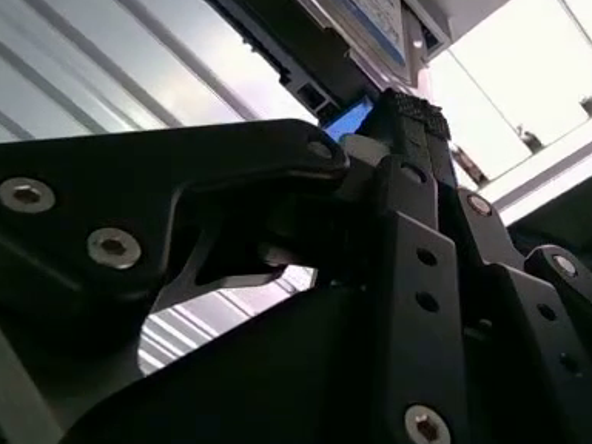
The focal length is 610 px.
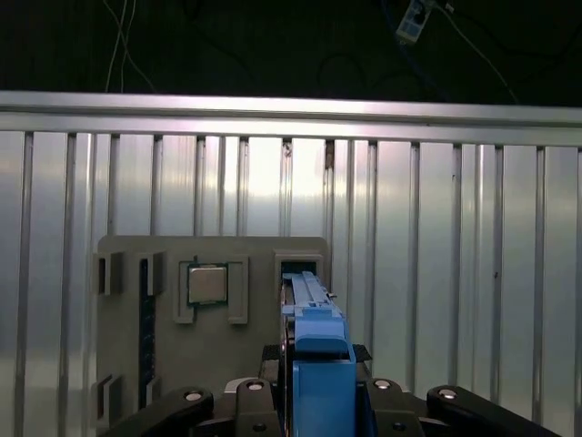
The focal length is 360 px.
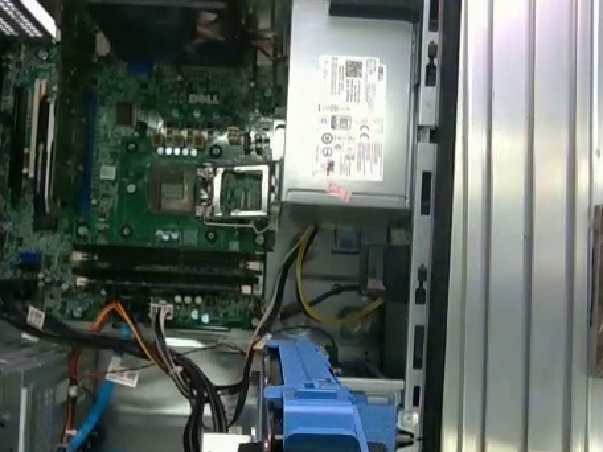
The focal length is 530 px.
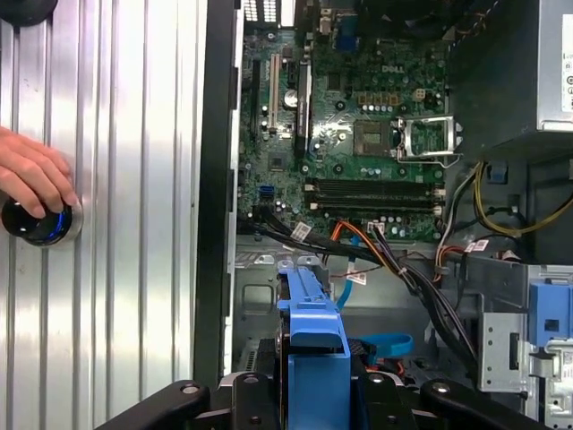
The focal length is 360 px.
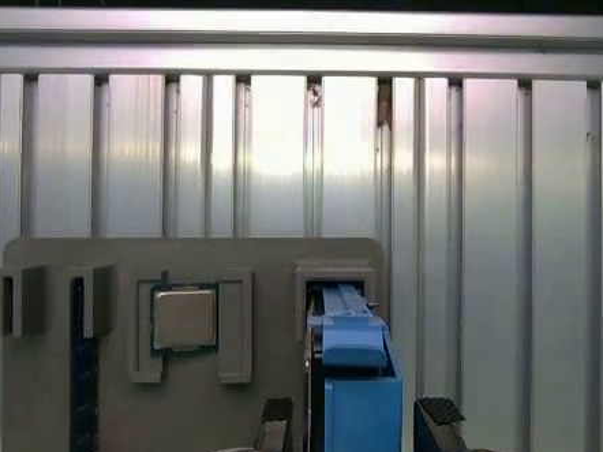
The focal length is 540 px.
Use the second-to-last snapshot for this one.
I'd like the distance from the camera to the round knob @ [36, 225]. 0.377 meters
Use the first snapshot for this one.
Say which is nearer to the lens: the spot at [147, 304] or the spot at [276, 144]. the spot at [147, 304]
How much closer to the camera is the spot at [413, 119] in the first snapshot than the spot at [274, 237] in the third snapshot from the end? 0.320 meters
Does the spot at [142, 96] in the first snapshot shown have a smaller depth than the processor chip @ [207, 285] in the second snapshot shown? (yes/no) no
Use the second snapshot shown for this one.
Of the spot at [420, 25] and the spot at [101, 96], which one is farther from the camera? the spot at [420, 25]
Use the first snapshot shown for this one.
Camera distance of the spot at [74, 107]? 0.383 meters
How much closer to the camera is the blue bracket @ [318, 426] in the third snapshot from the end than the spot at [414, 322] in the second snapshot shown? 0.214 meters
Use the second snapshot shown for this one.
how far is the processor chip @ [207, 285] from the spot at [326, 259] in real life 0.107 meters
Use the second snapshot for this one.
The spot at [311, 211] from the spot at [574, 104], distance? 1.313 meters
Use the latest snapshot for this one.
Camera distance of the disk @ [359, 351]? 0.143 meters
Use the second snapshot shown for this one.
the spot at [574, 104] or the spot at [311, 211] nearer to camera the spot at [311, 211]
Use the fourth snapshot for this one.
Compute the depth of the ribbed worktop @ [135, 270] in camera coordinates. 0.427 meters
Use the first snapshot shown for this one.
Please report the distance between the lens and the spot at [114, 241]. 0.077 meters
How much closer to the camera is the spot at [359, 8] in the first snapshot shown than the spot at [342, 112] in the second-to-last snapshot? 0.207 meters
